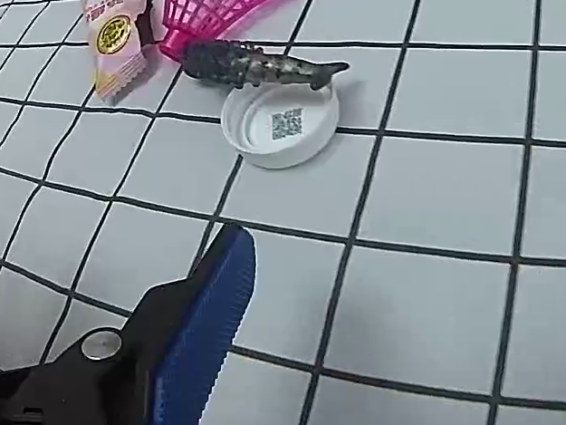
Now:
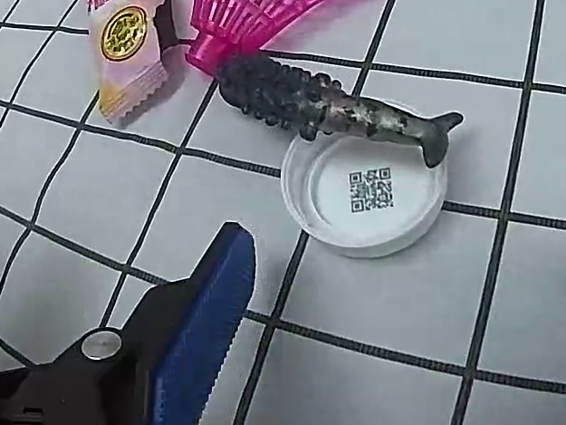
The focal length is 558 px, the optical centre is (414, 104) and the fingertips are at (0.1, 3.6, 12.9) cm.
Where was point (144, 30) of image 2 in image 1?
[128, 30]
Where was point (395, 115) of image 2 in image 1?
[294, 62]
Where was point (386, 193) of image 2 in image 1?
[297, 125]
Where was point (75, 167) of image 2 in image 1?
[76, 140]
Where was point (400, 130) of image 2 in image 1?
[297, 72]
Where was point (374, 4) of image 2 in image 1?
[299, 2]
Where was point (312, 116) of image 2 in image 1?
[240, 68]
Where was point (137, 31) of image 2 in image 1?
[123, 31]
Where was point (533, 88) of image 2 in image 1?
[412, 47]
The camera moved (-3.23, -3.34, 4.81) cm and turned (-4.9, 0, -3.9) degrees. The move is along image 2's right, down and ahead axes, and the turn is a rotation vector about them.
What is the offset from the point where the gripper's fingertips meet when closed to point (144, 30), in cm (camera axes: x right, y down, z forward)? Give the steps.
In image 1: (128, 30)
Lens distortion: too large to triangulate
Estimated depth ≈ 15.7 cm
Right of the camera ≈ -8.4 cm
Down from the camera ≈ -2.3 cm
From the fingertips = (right, down, depth) - fingertips = (-8.4, -2.3, 15.7) - (0.1, 3.6, 12.9) = (-8.5, -5.9, 2.8) cm
If I closed now, would that point be between the fingertips? no
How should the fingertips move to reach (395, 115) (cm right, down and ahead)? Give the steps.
In image 1: (294, 62)
Lens distortion: small
Corrected for the turn = (294, 62) rotated by (4.9, 0, 3.9) degrees = (298, 5)
Shift in y = 5 - 115 = -110 px
Pixels from centre = 5 - 104 = -99 px
Depth = (focal length * move down - pixels from centre * move ahead) / shift = (558 * (-3.34) - (-99) * 4.81) / (-110) = (-1863.72 - (-476.19)) / (-110) = -1387.53 / (-110) = 12.6 cm
Right of the camera = (x - centre x) * depth / focal length = (395 - 414) * 12.6 / 558 = -0.4 cm
Down from the camera = (y - centre y) * depth / focal length = (115 - 104) * 12.6 / 558 = 0.2 cm
From the fingertips = (right, down, depth) - fingertips = (-0.4, 0.2, 12.6) - (0.1, 3.6, 12.9) = (-0.5, -3.4, -0.3) cm
If I closed now, would that point be between the fingertips? no
